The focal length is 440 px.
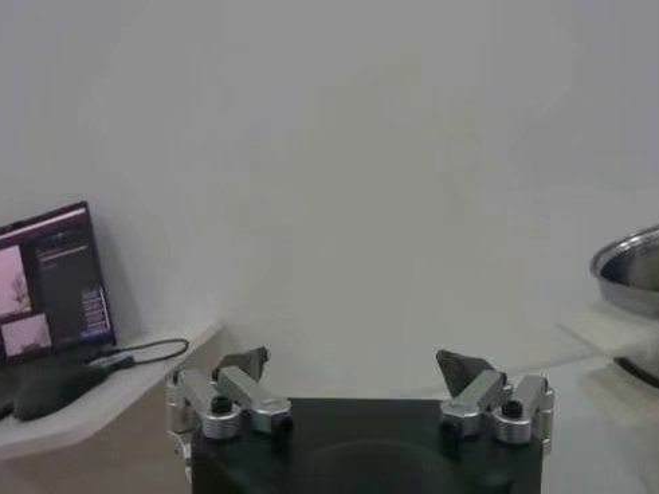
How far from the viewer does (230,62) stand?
72.0 cm

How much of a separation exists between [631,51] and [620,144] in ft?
0.421

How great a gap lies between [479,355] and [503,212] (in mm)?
225

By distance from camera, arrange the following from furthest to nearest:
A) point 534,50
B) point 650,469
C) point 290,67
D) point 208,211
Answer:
1. point 208,211
2. point 290,67
3. point 534,50
4. point 650,469

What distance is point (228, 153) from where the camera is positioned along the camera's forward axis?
0.736 m

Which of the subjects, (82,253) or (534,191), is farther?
(82,253)

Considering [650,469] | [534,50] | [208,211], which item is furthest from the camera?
[208,211]

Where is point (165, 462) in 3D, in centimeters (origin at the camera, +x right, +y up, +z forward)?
(-30.3, -39.8, 81.5)

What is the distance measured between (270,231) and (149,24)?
400 mm

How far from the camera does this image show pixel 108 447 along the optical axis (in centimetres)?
83.3

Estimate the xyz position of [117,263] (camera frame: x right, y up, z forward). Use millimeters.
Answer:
(-379, -30, 794)

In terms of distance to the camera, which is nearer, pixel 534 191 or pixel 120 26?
pixel 534 191

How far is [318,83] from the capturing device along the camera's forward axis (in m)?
0.697

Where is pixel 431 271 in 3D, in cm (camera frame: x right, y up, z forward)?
(16.1, -3.9, 69.2)

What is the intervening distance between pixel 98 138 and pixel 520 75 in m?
0.702

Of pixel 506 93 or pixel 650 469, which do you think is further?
pixel 506 93

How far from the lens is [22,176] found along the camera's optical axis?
0.814 metres

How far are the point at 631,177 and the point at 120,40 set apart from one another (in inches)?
33.11

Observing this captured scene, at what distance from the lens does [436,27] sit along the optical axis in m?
0.654

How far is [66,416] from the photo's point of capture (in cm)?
47.0

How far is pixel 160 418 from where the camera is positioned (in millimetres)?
806

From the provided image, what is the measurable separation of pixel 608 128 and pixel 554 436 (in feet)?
1.424

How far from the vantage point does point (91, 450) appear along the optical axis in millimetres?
839
